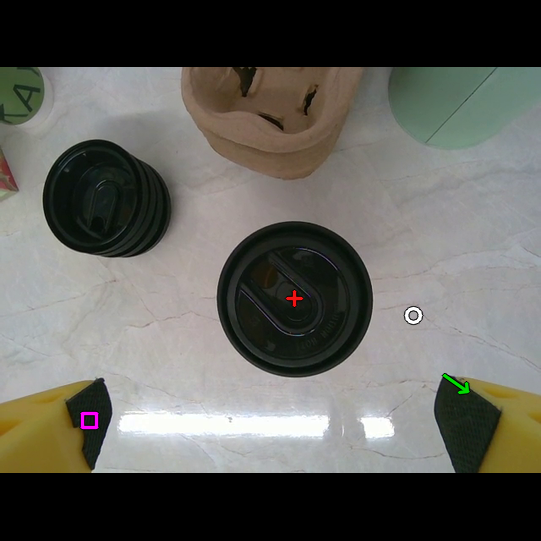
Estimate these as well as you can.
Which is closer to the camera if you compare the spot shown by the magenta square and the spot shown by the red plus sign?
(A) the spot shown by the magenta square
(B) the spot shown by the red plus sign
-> (A) the spot shown by the magenta square
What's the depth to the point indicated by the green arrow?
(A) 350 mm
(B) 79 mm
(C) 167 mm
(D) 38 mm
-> (B) 79 mm
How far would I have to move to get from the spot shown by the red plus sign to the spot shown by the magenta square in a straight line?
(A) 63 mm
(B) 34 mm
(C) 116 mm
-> (C) 116 mm
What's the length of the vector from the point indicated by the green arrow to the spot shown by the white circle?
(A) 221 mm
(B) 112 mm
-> (A) 221 mm
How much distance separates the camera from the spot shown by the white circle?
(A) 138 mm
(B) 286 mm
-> (B) 286 mm
